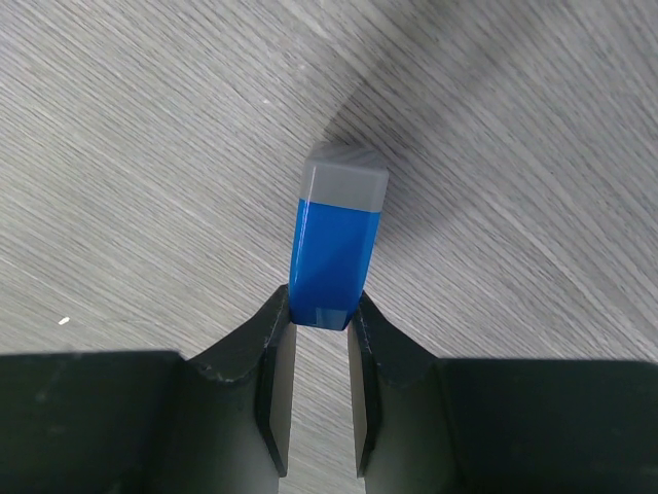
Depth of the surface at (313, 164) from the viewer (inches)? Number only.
4.1
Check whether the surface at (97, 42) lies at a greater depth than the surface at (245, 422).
Yep.
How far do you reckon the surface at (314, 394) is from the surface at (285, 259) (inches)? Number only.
3.6
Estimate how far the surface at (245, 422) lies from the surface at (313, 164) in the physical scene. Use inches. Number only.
2.6
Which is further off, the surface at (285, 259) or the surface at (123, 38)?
surface at (285, 259)
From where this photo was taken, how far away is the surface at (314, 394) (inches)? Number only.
8.8
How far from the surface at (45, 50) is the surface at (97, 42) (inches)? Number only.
0.7
